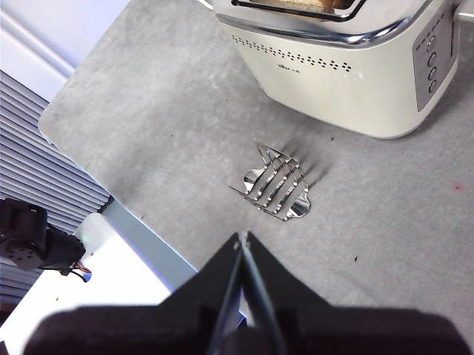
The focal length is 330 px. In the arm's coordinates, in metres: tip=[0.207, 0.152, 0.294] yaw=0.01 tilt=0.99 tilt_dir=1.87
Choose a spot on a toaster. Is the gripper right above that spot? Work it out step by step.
Toaster: at (366, 66)
Spot straight below the gripper: (353, 341)
Offset right in the picture: about 0.067 m
Offset up in the picture: about 0.203 m
Picture right, in the arm's axes = (cos(yaw), sin(yaw)) = (cos(0.01), sin(0.01)) = (1.000, 0.010)
Picture up, in the arm's axes = (-sin(yaw), cos(yaw)) = (-0.010, 1.000)
Move = offset right * picture right + offset up * picture up = 0.067 * (1.000, 0.010) + 0.203 * (-0.010, 1.000) = (0.065, 0.204) m
Target = tip + move = (0.207, 0.152) + (0.065, 0.204) = (0.272, 0.356) m
Length of the move = sqrt(0.065^2 + 0.204^2) = 0.214 m
Lined up (within 0.02 m)? 0.214 >= 0.02, so no
